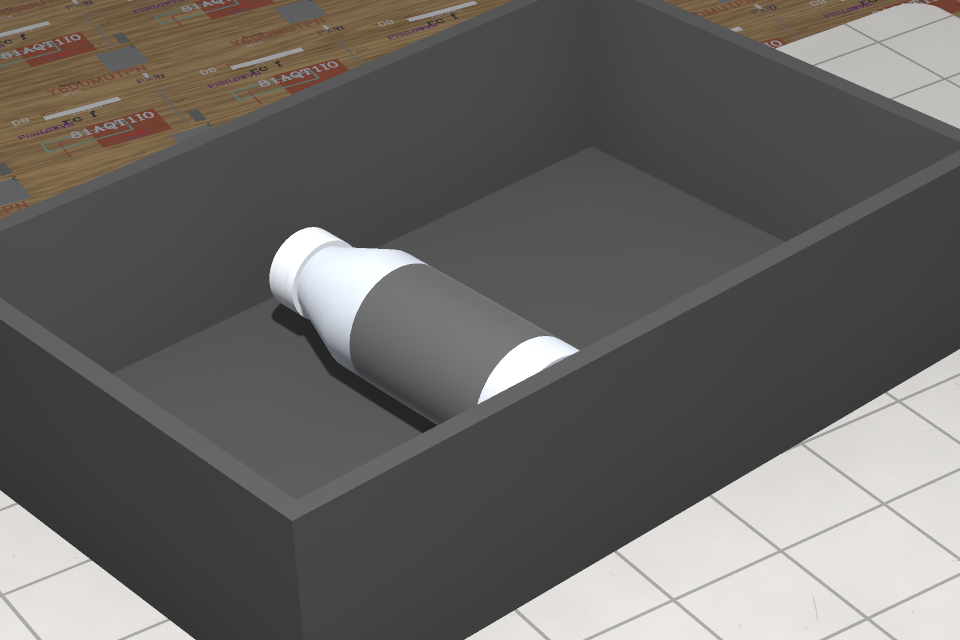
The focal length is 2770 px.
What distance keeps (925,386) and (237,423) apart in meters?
0.23

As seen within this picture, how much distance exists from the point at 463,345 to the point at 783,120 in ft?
0.56

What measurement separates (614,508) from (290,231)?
0.20 meters

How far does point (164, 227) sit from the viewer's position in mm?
954

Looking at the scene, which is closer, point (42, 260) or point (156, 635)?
point (156, 635)

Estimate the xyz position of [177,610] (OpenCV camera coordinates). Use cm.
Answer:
(-9.2, 8.8, 84.4)

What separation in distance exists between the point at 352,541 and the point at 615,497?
10.9 centimetres

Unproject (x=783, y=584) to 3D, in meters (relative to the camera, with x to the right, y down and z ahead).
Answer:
(0.093, 0.081, 0.853)

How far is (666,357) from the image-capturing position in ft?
2.79

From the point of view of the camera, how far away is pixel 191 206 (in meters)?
0.96

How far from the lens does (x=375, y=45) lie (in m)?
2.78

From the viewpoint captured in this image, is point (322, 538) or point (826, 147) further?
point (826, 147)

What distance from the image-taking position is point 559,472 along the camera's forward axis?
0.84m

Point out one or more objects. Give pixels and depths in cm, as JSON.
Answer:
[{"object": "bottle", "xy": [408, 324], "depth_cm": 90.9}]

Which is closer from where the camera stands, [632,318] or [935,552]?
[935,552]

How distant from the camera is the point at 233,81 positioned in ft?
8.95

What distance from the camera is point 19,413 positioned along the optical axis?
87.7 cm

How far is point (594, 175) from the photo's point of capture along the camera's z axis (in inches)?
42.03
